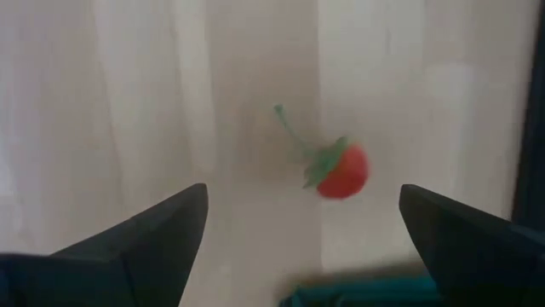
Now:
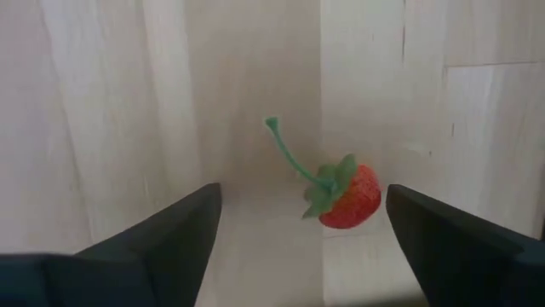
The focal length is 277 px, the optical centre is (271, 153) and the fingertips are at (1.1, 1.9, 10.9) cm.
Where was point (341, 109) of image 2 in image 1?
[337, 100]
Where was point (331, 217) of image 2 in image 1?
[326, 187]
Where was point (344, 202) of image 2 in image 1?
[336, 174]
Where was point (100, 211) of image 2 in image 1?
[134, 190]
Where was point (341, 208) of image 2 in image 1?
[336, 179]
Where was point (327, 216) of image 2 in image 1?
[323, 186]
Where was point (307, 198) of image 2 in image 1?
[307, 173]
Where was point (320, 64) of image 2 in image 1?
[319, 63]
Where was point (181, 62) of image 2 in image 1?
[204, 66]
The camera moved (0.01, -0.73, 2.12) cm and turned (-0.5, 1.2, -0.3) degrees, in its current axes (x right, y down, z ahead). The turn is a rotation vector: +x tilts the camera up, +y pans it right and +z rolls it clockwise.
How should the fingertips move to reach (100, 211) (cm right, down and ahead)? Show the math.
Match in image 1: (134, 190)
Lens distortion: small
Without the rotation = (134, 190) rotated by (0.5, -1.2, 0.3) degrees = (127, 187)
Shift in x = 127 - 100 = 27 px
Pixels from centre = 127 - 271 = -144 px
Depth = (focal length · move right - pixels from centre · move ahead) / shift = (277 · 0.01 - (-144) · 2.12) / 27 = (2.77 - (-305.28)) / 27 = 308.05 / 27 = 11.4 cm
Right of the camera = (x - centre x) · depth / focal length = (100 - 271) · 11.4 / 277 = -7.0 cm
Down from the camera = (y - centre y) · depth / focal length = (211 - 153) · 11.4 / 277 = 2.4 cm
From the fingertips = (right, down, depth) - fingertips = (-7.0, 2.4, 11.4) - (1.1, 1.9, 10.9) = (-8.1, 0.5, 0.5) cm
Would the fingertips close on that exact spot? no
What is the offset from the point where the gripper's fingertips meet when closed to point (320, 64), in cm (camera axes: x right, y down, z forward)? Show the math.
Match in image 1: (319, 63)
Lens distortion: small
Without the rotation = (319, 63) rotated by (0.5, -1.2, 0.3) degrees = (314, 61)
Shift in x = 314 - 320 = -6 px, too small to triangulate
Depth ≈ 10.4 cm
Right of the camera = (x - centre x) · depth / focal length = (320 - 271) · 10.4 / 277 = 1.8 cm
Down from the camera = (y - centre y) · depth / focal length = (64 - 153) · 10.4 / 277 = -3.3 cm
From the fingertips = (right, down, depth) - fingertips = (1.8, -3.3, 10.4) - (1.1, 1.9, 10.9) = (0.7, -5.2, -0.5) cm
Would the fingertips close on that exact spot? no
